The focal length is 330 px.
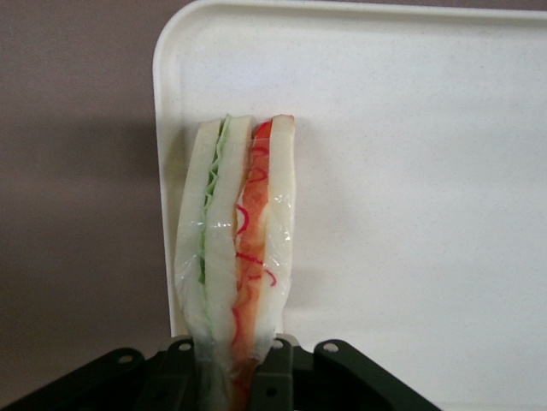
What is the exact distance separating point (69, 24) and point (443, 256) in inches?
9.70

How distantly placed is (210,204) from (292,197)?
0.120 ft

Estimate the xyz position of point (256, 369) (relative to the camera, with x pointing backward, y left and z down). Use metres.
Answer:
(-0.103, 0.006, 0.050)

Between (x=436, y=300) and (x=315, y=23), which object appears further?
(x=436, y=300)

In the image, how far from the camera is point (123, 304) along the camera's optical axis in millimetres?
219

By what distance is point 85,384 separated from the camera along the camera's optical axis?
0.312ft

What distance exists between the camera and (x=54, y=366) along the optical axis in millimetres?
234

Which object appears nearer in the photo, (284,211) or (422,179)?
(284,211)

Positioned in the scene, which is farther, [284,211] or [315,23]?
[315,23]

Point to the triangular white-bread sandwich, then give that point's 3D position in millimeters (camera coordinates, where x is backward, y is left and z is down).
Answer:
[235,257], at (-132, 16, 19)

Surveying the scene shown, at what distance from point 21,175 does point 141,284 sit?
0.310ft

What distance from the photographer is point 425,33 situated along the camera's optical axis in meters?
0.17

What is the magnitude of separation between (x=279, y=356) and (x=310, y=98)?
12.8cm

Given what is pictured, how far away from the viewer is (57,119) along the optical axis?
18.3 cm

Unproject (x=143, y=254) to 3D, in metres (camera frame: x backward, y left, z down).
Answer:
(-0.208, 0.084, 0.028)

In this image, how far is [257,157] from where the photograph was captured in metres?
0.16

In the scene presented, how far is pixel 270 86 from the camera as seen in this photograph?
0.575 ft

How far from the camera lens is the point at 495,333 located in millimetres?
222
